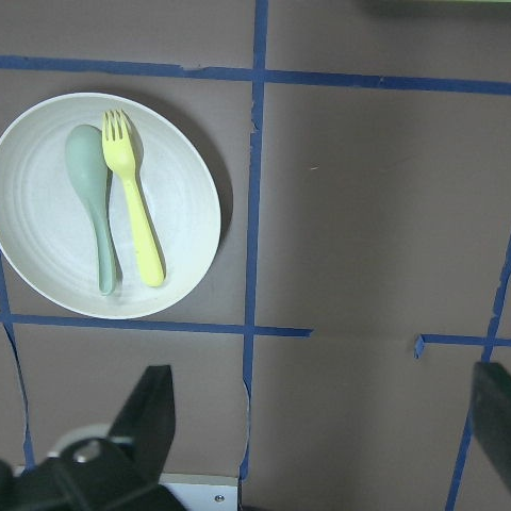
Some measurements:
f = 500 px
What side-to-side motion aligns the claw with the plate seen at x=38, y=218? Answer in meters. A rough figure will do. -> left 0.24
how far in front of the tool tip is the plate, along the approach
Answer in meters. A rough figure will do. -> 0.29
camera image wise should i go up or down to be aiming at the plate -> up
